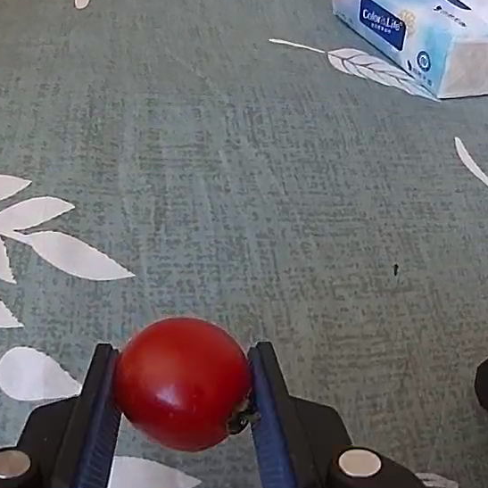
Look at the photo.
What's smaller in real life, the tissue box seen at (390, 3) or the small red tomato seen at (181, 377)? the small red tomato
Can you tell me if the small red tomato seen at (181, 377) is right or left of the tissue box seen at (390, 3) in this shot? left
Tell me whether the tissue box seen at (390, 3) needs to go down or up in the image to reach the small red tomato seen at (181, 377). down
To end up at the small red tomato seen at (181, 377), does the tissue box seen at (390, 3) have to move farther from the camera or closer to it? closer
